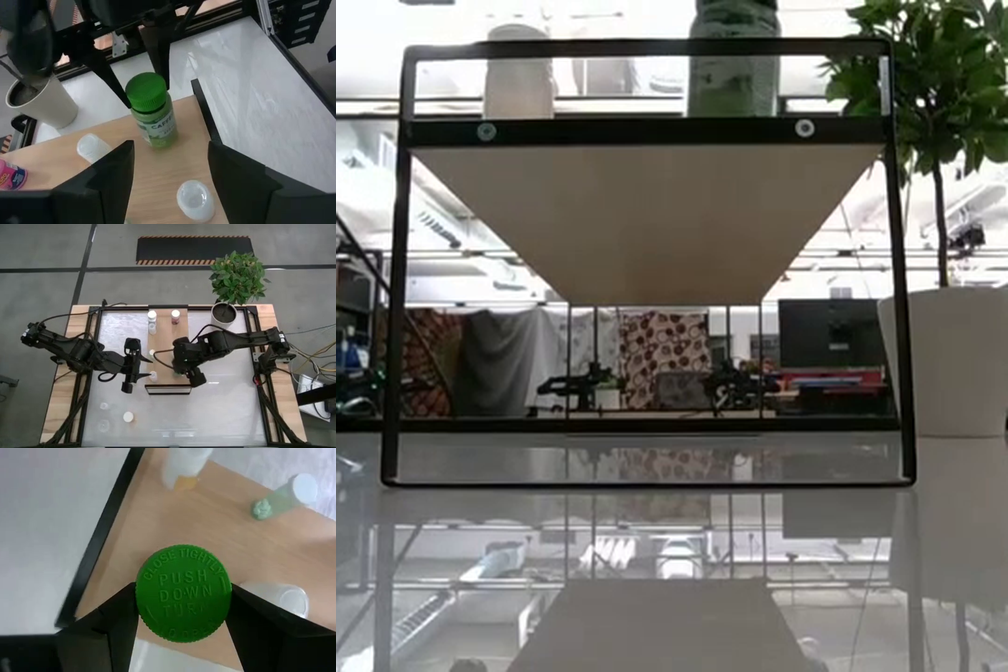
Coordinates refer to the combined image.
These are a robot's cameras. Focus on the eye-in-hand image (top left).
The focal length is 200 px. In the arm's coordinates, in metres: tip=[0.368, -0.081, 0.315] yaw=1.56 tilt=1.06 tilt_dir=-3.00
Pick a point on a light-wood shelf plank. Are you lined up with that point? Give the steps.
Light-wood shelf plank: pixel (192, 149)
Where the gripper would land if lowered vertically: (196, 204)
Offset right in the picture ≈ 0.001 m
Offset up in the picture ≈ 0.086 m
Picture right, in the arm's axes = (cos(yaw), sin(yaw)) = (cos(1.56), sin(1.56)) = (0.011, 1.000)
Picture up, in the arm's axes = (-sin(yaw), cos(yaw)) = (-1.000, 0.011)
Move = offset right × picture right + offset up × picture up = 0.001 × (0.011, 1.000) + 0.086 × (-1.000, 0.011) = (-0.086, 0.002) m
Goal = tip + move = (0.368, -0.081) + (-0.086, 0.002) = (0.282, -0.079) m
Distance to move = √((-0.086)² + 0.002²) = 0.086 m
Lined up (within 0.02 m)? 0.086 ≥ 0.02, so no
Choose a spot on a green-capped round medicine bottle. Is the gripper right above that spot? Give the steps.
Green-capped round medicine bottle: pixel (152, 111)
Where the gripper would land if lowered vertically: (196, 204)
Offset right in the picture ≈ -0.030 m
Offset up in the picture ≈ 0.085 m
Picture right, in the arm's axes = (cos(yaw), sin(yaw)) = (cos(1.56), sin(1.56)) = (0.011, 1.000)
Picture up, in the arm's axes = (-sin(yaw), cos(yaw)) = (-1.000, 0.011)
Move = offset right × picture right + offset up × picture up = -0.030 × (0.011, 1.000) + 0.085 × (-1.000, 0.011) = (-0.085, -0.029) m
Goal = tip + move = (0.368, -0.081) + (-0.085, -0.029) = (0.283, -0.110) m
Distance to move = √((-0.085)² + (-0.029)²) = 0.090 m
Lined up (within 0.02 m)? 0.090 ≥ 0.02, so no
